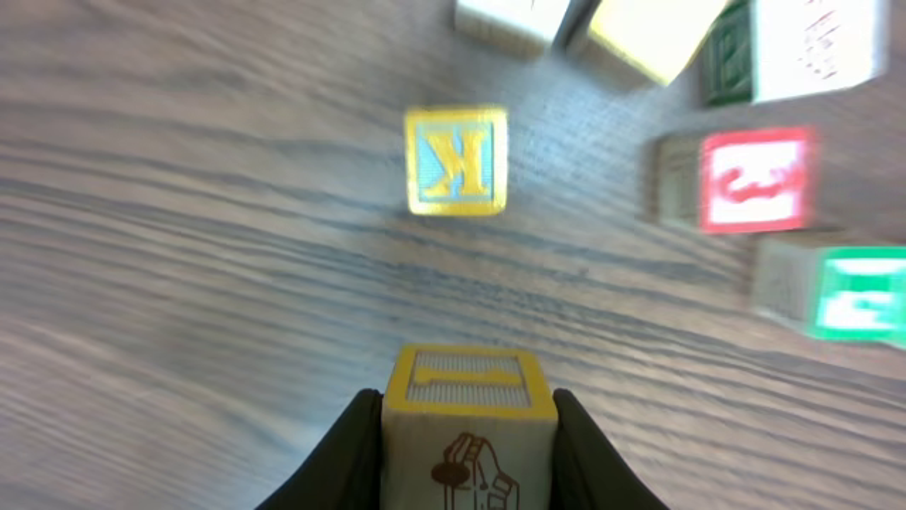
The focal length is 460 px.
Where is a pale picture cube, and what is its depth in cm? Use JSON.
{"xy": [738, 174], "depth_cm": 13.4}
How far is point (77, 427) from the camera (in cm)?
18.8
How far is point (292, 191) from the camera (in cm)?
16.8
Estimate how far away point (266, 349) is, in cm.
18.0
